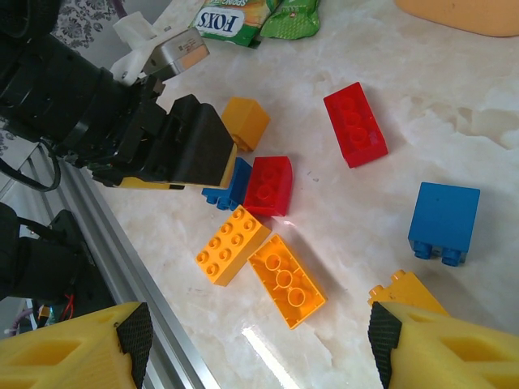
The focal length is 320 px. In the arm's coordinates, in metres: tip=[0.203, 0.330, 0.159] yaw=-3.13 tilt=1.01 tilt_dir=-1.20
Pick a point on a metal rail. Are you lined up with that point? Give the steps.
Metal rail: at (122, 251)
Going straight down, the gripper lands at: (369, 338)
Offset right in the image ≈ -0.266 m
Offset up in the image ≈ 0.100 m
Image right, in the arm's axes = (cos(yaw), sin(yaw)) = (cos(-3.13), sin(-3.13)) = (-1.000, -0.012)
Image up, in the arm's axes = (-sin(yaw), cos(yaw)) = (0.012, -1.000)
Move = offset right × image right + offset up × image up = -0.266 × (-1.000, -0.012) + 0.100 × (0.012, -1.000) = (0.267, -0.097) m
New position = tip + move = (0.203, 0.330) + (0.267, -0.097) = (0.470, 0.233) m
Distance to move = √(0.267² + (-0.097)²) = 0.284 m
Lined up (within 0.02 m)? 0.284 ≥ 0.02, so no
